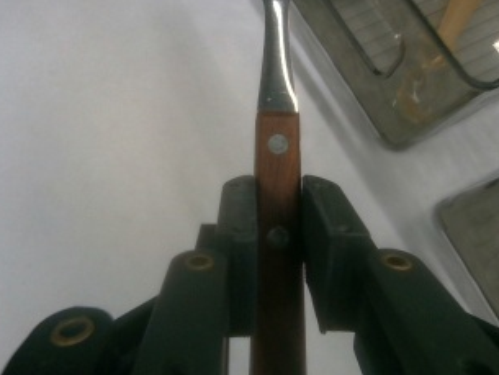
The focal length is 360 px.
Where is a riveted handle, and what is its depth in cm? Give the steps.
Pixel: (277, 187)
Endpoints: (256, 180), (300, 180)
Size in pixels = 300 − 256 = 44 px
True size ≈ 1.1 cm
Depth = focal length × true size ÷ size in pixels = 360 × 1.1 ÷ 44 = 9.0 cm
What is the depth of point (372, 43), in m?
0.228
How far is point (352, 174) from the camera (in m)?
0.205
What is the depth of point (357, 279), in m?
0.070
